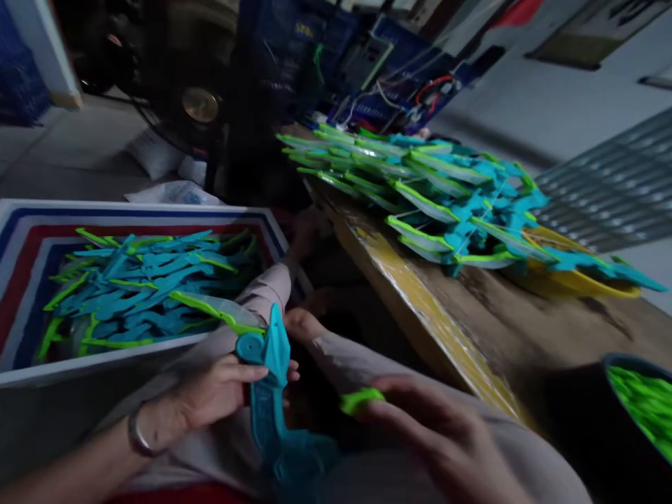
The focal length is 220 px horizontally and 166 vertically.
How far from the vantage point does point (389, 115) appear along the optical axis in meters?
1.415

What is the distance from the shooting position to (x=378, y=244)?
22.83 inches

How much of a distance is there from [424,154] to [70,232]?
1090 millimetres

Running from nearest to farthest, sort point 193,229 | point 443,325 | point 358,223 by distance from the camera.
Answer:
point 443,325 → point 358,223 → point 193,229

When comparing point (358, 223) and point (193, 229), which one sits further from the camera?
point (193, 229)

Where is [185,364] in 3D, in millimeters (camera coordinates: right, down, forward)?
(-234, 239, 295)

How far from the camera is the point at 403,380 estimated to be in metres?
0.227

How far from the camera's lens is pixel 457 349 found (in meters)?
0.445

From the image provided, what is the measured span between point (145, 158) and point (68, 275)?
1131 millimetres

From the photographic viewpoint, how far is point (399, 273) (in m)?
0.527

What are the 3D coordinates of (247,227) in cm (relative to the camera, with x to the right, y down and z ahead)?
(-42.7, -16.0, 98.6)

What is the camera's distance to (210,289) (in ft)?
2.513

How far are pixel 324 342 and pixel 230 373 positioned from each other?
27.7 centimetres

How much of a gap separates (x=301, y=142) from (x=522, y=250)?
28.29 inches

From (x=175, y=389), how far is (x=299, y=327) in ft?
1.081

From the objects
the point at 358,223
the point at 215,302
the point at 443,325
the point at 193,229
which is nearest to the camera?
the point at 215,302

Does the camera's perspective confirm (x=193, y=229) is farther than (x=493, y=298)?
Yes

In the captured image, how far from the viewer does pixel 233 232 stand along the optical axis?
0.915 m

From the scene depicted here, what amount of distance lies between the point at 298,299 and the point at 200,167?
1.138 m

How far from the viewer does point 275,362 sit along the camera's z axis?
0.877 feet

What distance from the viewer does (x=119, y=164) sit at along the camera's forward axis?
1135mm

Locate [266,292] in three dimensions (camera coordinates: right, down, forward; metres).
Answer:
(-0.173, 0.136, 0.522)
